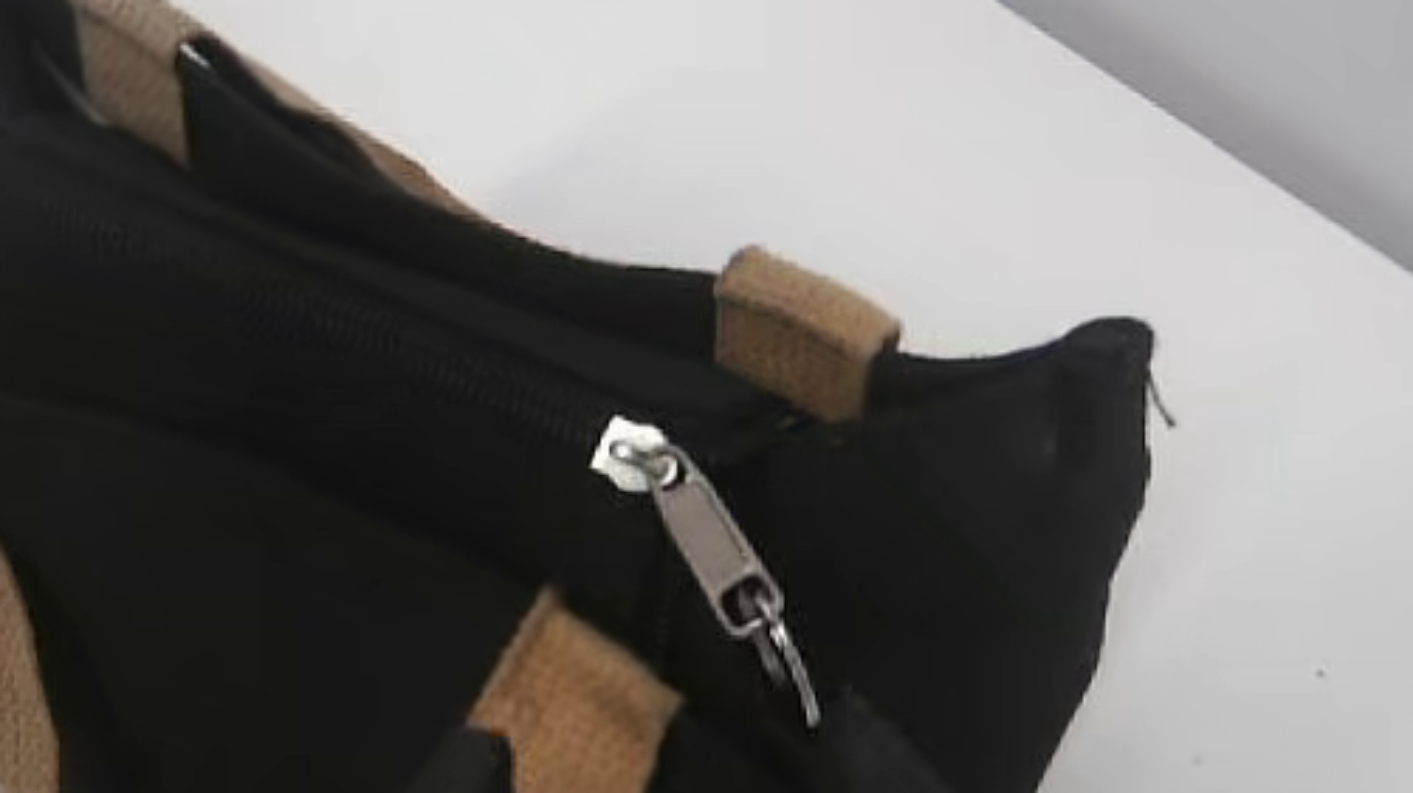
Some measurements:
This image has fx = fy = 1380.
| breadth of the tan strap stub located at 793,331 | 2.2cm |
